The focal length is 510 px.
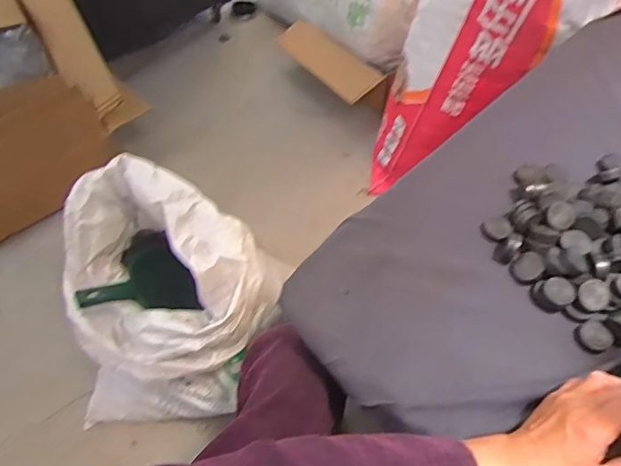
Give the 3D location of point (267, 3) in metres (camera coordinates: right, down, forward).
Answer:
(-0.139, -0.754, 1.673)

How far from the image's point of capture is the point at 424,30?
1029 millimetres

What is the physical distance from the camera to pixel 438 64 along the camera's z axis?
103.5cm

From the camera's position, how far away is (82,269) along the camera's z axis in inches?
33.62

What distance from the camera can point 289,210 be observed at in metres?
1.28

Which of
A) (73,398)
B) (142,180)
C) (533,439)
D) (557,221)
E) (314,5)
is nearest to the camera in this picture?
(533,439)

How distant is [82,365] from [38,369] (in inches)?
3.36

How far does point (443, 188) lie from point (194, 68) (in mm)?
1247

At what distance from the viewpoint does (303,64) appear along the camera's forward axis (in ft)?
4.90

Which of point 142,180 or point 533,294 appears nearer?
point 533,294

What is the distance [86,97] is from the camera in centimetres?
126.4

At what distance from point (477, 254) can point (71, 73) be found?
1060mm

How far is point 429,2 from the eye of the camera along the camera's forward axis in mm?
986

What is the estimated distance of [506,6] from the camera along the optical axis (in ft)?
2.90

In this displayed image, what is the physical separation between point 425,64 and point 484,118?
17.02 inches

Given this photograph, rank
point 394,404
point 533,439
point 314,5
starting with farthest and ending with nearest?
1. point 314,5
2. point 394,404
3. point 533,439

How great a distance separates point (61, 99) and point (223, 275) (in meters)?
0.82

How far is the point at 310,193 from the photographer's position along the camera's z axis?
1322mm

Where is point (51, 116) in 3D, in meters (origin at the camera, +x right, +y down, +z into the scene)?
(-0.615, -0.277, 1.255)

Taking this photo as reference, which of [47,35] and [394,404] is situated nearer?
[394,404]

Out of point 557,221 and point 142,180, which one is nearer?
point 557,221

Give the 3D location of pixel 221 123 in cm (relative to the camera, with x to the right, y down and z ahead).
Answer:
(-25.8, -32.2, 150.7)

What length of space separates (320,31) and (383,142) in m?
0.44
